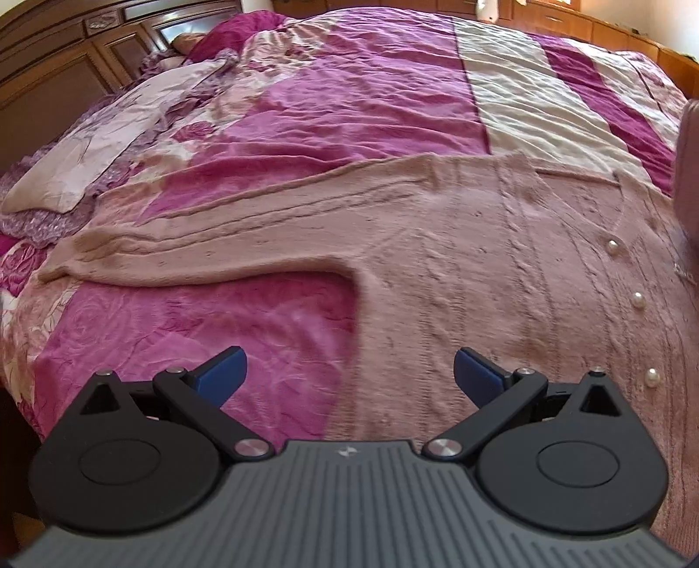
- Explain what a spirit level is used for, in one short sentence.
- A spirit level is used to check whether a surface is perfectly horizontal or vertical.
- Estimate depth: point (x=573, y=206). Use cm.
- 29.1cm
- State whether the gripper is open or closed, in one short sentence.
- The gripper is open.
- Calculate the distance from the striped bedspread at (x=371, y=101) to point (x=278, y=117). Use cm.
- 16.7cm
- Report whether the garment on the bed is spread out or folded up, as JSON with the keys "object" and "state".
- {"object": "garment", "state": "spread out"}
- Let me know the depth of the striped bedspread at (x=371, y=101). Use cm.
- 51.5cm
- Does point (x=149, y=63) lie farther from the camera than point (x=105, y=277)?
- yes
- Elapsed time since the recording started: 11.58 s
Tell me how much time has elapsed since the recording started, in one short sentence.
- The elapsed time is 11.58 s.
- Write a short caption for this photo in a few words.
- Gripper over a pink sweater on a bed
